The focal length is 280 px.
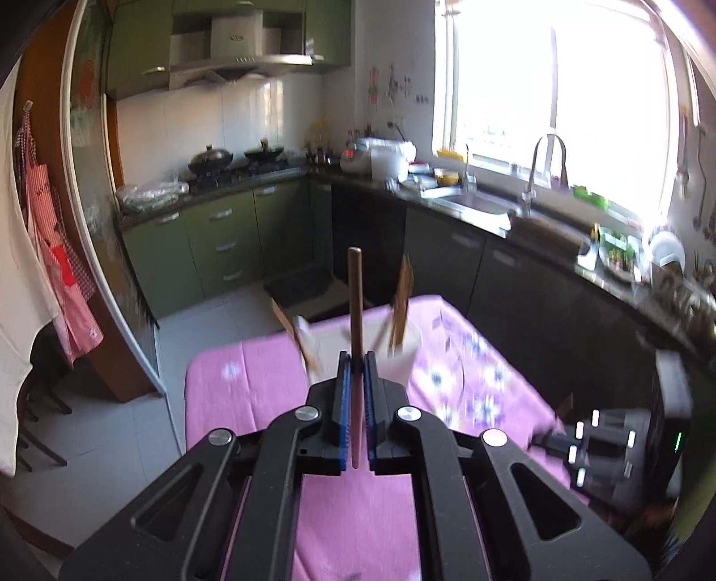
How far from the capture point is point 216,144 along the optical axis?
1.658 meters

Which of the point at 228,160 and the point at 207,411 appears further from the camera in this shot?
the point at 228,160

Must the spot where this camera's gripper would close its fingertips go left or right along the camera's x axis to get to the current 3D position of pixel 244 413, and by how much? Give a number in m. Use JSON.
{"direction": "left", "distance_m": 0.182}

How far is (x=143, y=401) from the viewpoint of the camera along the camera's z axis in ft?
3.516

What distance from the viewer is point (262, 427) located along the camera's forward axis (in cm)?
37.7

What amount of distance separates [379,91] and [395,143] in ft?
2.363

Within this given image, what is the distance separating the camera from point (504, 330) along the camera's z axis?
3.127 ft

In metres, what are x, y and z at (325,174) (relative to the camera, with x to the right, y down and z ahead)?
(-0.189, -0.737, 1.603)

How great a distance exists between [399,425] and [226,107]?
7.528 ft

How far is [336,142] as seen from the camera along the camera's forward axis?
2041 mm

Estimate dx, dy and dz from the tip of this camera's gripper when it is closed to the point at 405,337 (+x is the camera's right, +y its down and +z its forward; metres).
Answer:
(0.062, 0.021, 0.204)

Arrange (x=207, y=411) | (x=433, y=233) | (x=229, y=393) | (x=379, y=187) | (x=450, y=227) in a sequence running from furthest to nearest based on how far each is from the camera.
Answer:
(x=379, y=187) > (x=433, y=233) > (x=450, y=227) > (x=229, y=393) > (x=207, y=411)

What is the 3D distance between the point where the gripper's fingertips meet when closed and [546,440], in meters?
0.206

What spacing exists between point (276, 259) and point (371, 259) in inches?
30.05

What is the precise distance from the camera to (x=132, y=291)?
47.59 inches

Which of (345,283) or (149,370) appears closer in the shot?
(149,370)

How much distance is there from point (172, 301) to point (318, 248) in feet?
3.653

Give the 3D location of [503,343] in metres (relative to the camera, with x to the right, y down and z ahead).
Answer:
(0.588, 0.199, 0.972)

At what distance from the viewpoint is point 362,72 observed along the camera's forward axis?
1.601 m

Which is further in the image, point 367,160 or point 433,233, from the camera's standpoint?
point 367,160

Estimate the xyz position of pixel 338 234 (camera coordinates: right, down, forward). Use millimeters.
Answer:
(-103, -367, 1697)

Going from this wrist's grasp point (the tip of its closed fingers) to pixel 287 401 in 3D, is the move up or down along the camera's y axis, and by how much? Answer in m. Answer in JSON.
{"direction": "down", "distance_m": 0.144}

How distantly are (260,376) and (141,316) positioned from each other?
1.357 meters

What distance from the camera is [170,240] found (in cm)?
136.0

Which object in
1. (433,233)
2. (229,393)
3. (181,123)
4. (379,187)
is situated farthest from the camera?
(181,123)

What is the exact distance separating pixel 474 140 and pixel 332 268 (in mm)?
1295

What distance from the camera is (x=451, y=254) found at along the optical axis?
1.051 meters
